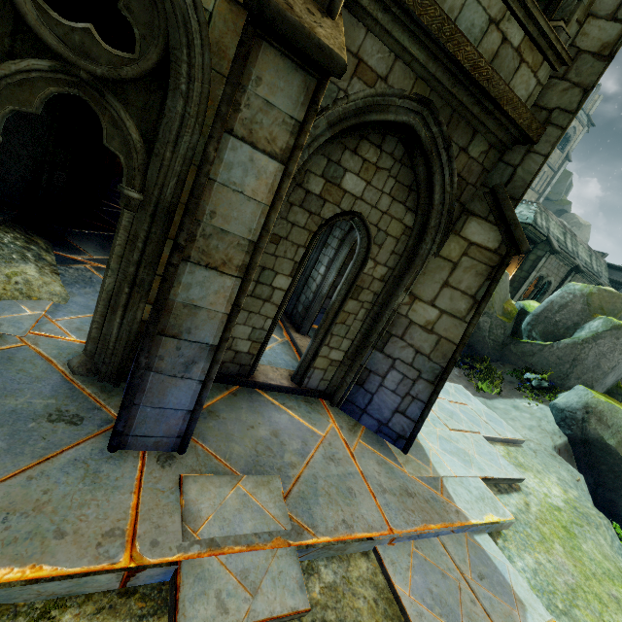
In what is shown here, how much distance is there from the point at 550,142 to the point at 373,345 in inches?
140

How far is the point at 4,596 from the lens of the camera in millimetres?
1968

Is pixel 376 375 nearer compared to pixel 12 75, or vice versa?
pixel 12 75

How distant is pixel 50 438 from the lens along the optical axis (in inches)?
111

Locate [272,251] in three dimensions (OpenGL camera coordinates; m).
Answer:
(-0.49, 0.77, -4.00)

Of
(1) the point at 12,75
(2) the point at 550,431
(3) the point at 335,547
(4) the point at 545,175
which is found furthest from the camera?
(4) the point at 545,175

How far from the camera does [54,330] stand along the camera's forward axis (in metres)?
4.05

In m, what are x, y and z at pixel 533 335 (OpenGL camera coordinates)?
(8.81, -0.98, -12.34)

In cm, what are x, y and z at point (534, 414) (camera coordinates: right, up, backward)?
(715, -332, -997)

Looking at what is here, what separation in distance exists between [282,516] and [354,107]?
4.34 m

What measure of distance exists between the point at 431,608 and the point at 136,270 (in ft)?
15.1

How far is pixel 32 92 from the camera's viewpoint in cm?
253

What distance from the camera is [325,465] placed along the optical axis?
4094mm

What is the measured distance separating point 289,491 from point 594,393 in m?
10.5

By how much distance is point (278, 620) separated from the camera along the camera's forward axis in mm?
2520

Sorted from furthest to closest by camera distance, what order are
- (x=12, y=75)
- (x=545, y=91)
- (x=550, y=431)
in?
(x=550, y=431), (x=545, y=91), (x=12, y=75)

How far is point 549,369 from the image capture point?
11156 millimetres

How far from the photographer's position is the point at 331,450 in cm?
441

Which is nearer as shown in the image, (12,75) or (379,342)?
(12,75)

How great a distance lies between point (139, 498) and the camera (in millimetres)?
2725

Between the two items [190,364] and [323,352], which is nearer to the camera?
[190,364]

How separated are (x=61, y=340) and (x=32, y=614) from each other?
286cm

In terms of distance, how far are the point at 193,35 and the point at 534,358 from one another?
13.7 m
